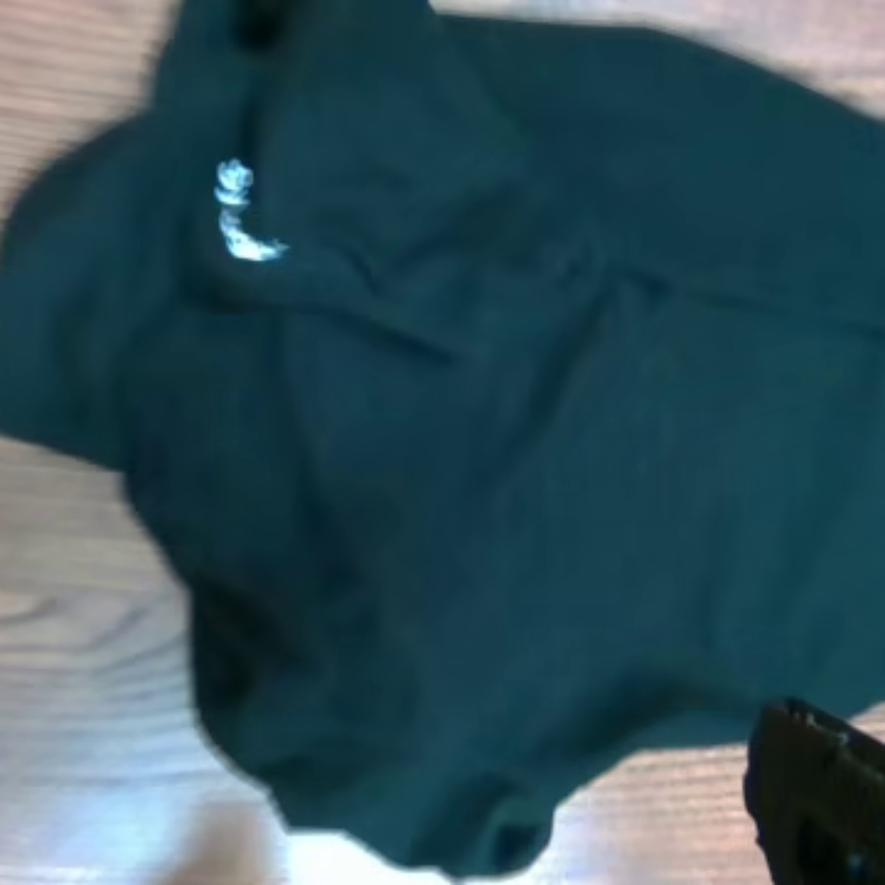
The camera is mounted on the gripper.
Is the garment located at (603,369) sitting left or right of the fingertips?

Right!

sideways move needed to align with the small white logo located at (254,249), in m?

I'd say 0.041 m left.

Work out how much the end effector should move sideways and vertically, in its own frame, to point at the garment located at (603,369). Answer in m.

Move 0.102 m right and 0.054 m down.

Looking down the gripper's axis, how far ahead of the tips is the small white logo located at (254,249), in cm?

About 21.0 cm, forward only.

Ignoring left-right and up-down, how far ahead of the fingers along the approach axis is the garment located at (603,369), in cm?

Estimated 26.3 cm.

